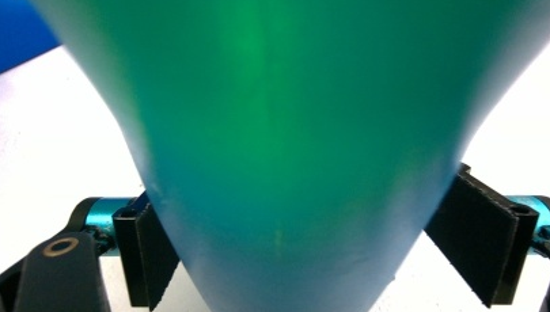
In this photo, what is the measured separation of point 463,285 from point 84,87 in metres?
0.296

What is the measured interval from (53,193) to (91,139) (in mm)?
45

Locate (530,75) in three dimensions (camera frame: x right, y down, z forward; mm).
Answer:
(212, -67, 243)

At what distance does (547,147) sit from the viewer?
194mm

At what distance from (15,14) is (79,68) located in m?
0.064

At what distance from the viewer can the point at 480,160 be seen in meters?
0.189

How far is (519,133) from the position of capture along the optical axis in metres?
0.203

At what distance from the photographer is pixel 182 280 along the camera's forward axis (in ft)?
0.481

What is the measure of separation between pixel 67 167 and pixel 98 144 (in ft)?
0.078

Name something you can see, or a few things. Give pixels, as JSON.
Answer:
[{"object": "bottle", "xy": [280, 147]}]

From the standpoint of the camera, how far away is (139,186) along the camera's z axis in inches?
7.17

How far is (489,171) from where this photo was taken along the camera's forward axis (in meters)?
0.183

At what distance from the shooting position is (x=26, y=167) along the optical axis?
193mm

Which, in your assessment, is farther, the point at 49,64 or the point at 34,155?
the point at 49,64

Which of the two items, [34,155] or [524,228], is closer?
[524,228]

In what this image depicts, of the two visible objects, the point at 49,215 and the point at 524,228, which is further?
the point at 49,215

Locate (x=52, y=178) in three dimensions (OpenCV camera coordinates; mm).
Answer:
(-142, 14, 187)

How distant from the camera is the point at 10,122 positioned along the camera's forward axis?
0.220 metres
